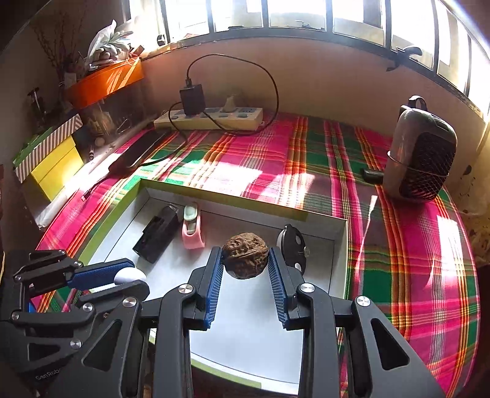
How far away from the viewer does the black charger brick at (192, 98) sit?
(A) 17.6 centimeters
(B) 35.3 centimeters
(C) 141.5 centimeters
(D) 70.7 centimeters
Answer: (B) 35.3 centimeters
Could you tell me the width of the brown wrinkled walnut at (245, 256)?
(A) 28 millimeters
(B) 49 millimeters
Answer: (A) 28 millimeters
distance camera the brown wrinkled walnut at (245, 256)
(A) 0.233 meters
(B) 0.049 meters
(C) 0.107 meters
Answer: (C) 0.107 meters
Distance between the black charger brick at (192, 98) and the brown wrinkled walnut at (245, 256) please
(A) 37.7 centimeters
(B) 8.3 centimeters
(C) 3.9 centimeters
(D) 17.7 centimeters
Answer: (A) 37.7 centimeters
